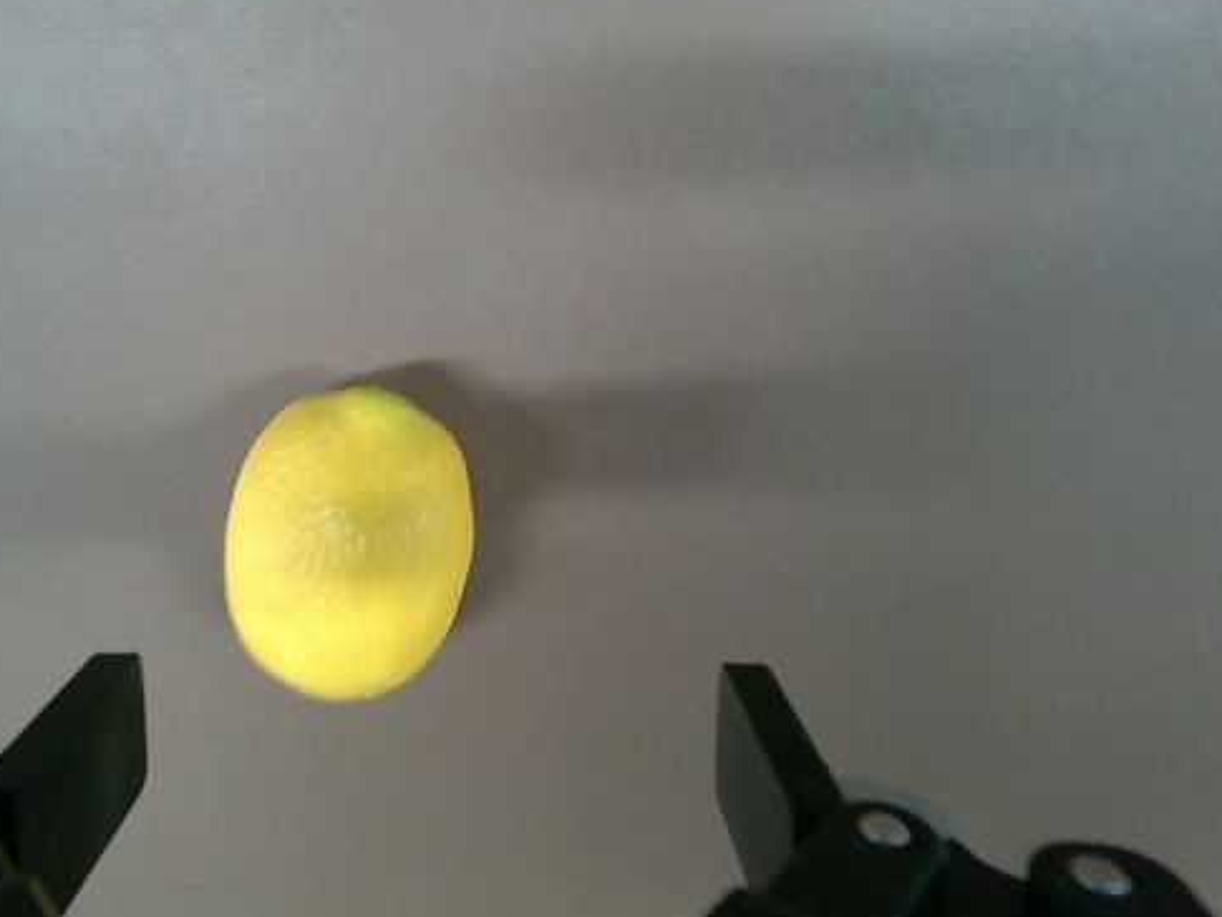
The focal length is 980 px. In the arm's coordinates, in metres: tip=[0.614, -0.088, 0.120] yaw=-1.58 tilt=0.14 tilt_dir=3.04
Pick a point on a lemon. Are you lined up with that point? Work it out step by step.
Lemon: pixel (348, 537)
Going straight down, the gripper lands at: (455, 526)
Gap right in the image: about -0.024 m
Gap up in the image: about 0.003 m
Image right, in the arm's axes = (cos(yaw), sin(yaw)) = (cos(-1.58), sin(-1.58)) = (-0.009, -1.000)
Image up, in the arm's axes = (-sin(yaw), cos(yaw)) = (1.000, -0.009)
Move = gap right * image right + gap up * image up = -0.024 * (-0.009, -1.000) + 0.003 * (1.000, -0.009) = (0.003, 0.024) m
Target = tip + move = (0.614, -0.088) + (0.003, 0.024) = (0.617, -0.064) m
Length of the move = sqrt(0.003^2 + 0.024^2) = 0.024 m
Lined up (within 0.02 m)? 0.024 >= 0.02, so no
